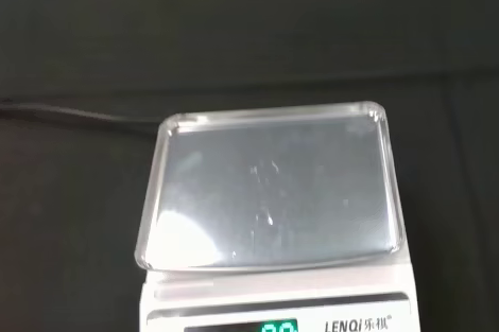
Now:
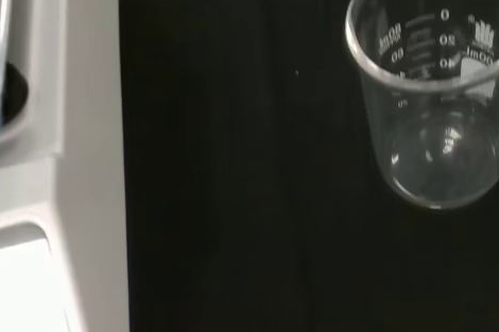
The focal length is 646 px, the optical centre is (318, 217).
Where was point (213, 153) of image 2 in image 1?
[448, 274]
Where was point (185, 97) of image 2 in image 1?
[429, 241]
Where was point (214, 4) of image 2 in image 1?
[442, 194]
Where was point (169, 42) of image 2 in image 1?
[417, 211]
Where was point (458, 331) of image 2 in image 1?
out of view
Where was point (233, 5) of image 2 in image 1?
[452, 197]
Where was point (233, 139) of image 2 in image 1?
[458, 269]
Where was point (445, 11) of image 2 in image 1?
out of view
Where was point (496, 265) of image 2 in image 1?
out of view
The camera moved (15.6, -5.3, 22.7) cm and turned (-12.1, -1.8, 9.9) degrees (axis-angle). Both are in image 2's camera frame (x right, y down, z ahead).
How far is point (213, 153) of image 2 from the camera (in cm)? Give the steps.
Match in image 1: (448, 274)
Lens distortion: small
With the camera's turn undone = (448, 274) rotated by (12.1, 1.8, -9.9) degrees = (466, 112)
Parallax in x = 466 − 213 = 253 px
Pixels from centre = 466 − 318 = 148 px
Depth = (focal length × move right − pixels from centre × move ahead) / parallax = (646 × 15.6 − 148 × 22.7) / 253 = (10077.6 − 3359.6) / 253 = 6718 / 253 = 26.6 cm
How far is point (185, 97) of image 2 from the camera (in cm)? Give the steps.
Match in image 1: (429, 241)
Lens distortion: small
With the camera's turn undone = (429, 241) rotated by (12.1, 1.8, -9.9) degrees = (443, 82)
Parallax in x = 443 − 185 = 258 px
Pixels from centre = 443 − 318 = 125 px
Depth = (focal length × move right − pixels from centre × move ahead) / parallax = (646 × 15.6 − 125 × 22.7) / 258 = (10077.6 − 2837.5) / 258 = 7240.1 / 258 = 28.1 cm
